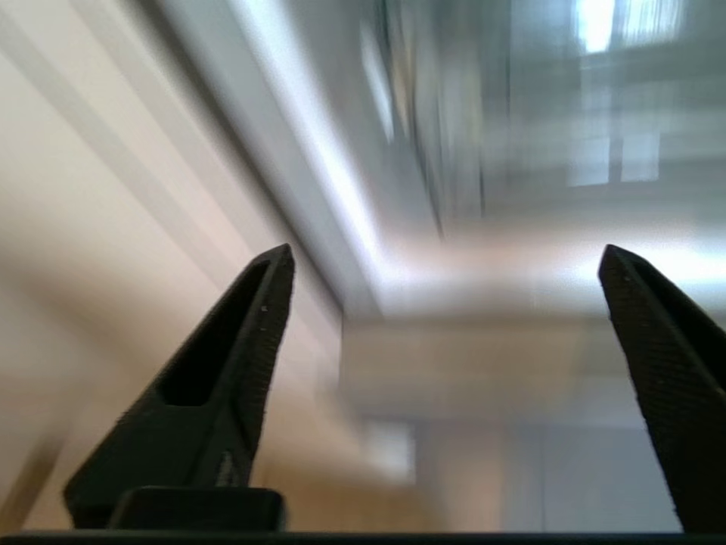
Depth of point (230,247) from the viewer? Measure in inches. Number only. 14.0
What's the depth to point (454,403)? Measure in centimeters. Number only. 32.5
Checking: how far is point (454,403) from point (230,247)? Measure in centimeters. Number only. 18.9
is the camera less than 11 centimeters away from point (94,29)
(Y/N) N.
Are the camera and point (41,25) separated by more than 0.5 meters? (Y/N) N.
